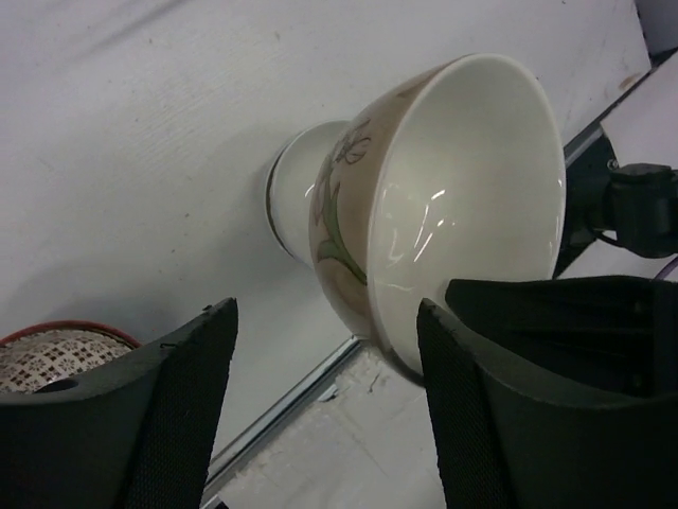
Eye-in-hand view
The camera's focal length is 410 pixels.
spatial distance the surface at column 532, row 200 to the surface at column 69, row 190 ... 311 mm
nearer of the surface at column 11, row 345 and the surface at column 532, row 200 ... the surface at column 532, row 200
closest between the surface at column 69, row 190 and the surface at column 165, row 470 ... the surface at column 165, row 470
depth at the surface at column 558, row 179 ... 177 mm
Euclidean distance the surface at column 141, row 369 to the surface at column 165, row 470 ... 24 mm
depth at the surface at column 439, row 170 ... 188 mm
